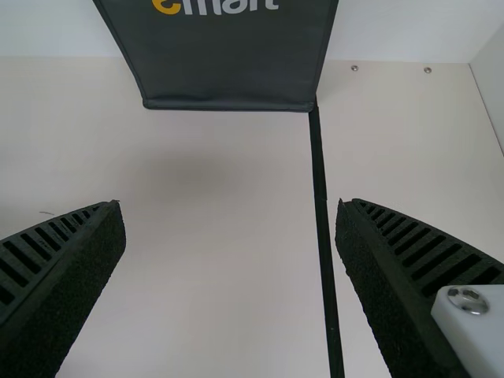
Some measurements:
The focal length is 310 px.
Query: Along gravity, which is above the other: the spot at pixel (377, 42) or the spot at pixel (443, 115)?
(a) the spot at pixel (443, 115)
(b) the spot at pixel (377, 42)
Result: (b) the spot at pixel (377, 42)
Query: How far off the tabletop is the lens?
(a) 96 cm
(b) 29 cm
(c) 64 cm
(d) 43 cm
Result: (d) 43 cm
